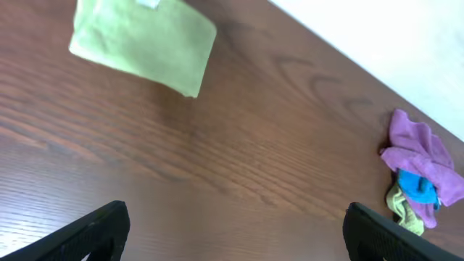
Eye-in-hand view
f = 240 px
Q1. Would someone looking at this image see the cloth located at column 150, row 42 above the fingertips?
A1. yes

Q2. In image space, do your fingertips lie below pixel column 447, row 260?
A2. no

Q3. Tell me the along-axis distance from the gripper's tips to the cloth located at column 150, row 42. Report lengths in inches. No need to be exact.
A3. 9 in

